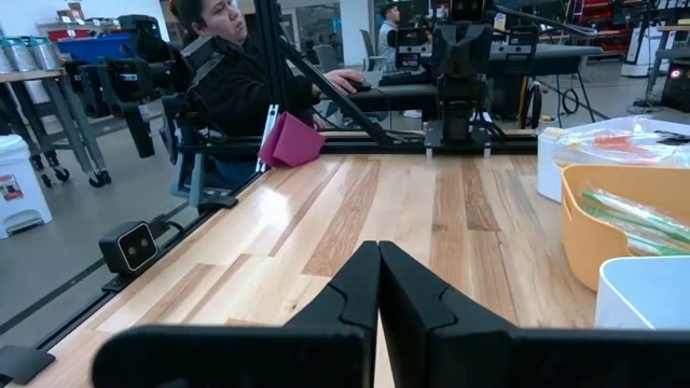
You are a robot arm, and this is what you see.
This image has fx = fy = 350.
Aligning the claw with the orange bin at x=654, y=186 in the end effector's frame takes 31.5 centimetres to the right and 6.5 centimetres down.
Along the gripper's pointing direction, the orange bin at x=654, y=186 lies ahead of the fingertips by 25.0 centimetres.
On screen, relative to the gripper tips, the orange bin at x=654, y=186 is higher.
